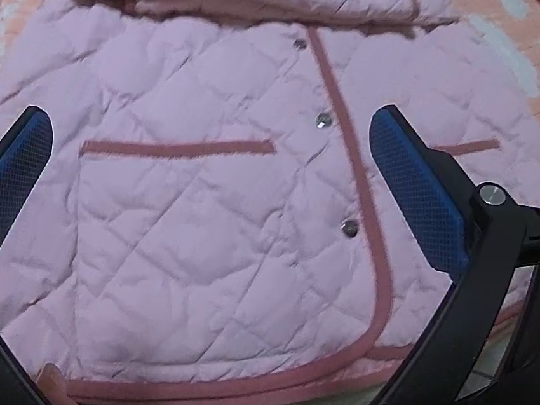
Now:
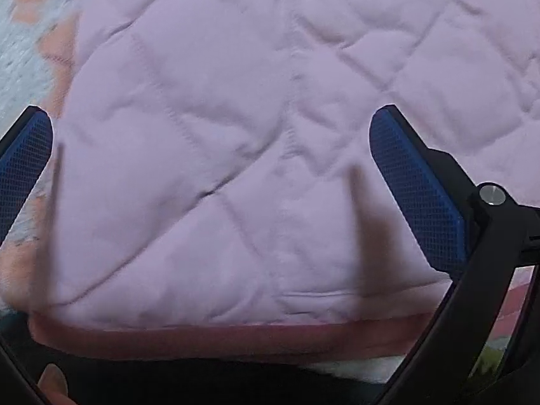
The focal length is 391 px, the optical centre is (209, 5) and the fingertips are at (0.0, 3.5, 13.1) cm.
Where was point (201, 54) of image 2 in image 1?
[19, 231]
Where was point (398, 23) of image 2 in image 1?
[143, 205]
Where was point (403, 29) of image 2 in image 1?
[147, 208]
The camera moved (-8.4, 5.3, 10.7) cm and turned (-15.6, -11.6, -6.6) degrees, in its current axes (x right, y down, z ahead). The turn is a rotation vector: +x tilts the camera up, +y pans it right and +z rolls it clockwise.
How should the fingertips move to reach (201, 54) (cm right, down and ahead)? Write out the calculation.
Match in image 1: (19, 231)
Lens distortion: too large to triangulate
Estimated depth ≈ 13.6 cm
Right of the camera = (x - centre x) × depth / focal length = (201 - 209) × 13.6 / 391 = -0.3 cm
Down from the camera = (y - centre y) × depth / focal length = (54 - 5) × 13.6 / 391 = 1.7 cm
From the fingertips = (right, down, depth) - fingertips = (-0.3, 1.7, 13.6) - (0.0, 3.5, 13.1) = (-0.3, -1.8, 0.5) cm
If I closed now, would that point be between the fingertips? maybe
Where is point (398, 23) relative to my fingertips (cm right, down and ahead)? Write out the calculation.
Match in image 1: (143, 205)
Lens distortion: too large to triangulate
Estimated depth ≈ 15.6 cm
Right of the camera ≈ 8.2 cm
Down from the camera ≈ 0.8 cm
From the fingertips = (right, down, depth) - fingertips = (8.2, 0.8, 15.6) - (0.0, 3.5, 13.1) = (8.2, -2.7, 2.5) cm
If I closed now, would that point be between the fingertips? no
